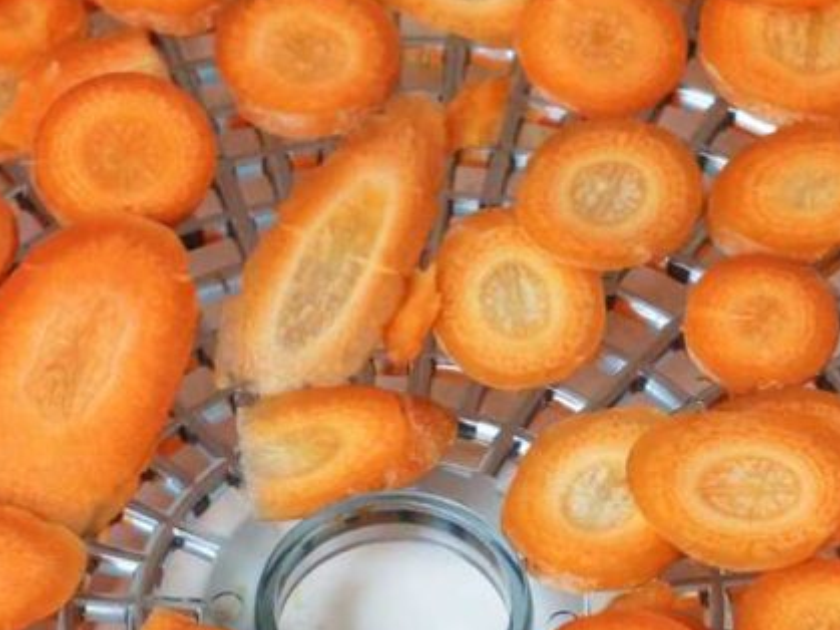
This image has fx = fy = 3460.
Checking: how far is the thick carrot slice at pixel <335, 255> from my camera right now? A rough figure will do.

18 inches.

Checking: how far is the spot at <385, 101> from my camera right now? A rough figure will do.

19 inches.

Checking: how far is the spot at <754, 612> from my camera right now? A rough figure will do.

17 inches.

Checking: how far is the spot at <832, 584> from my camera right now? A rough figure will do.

17 inches.

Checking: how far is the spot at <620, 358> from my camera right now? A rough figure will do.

18 inches.

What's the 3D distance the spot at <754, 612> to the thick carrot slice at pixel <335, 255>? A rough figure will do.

3 inches.

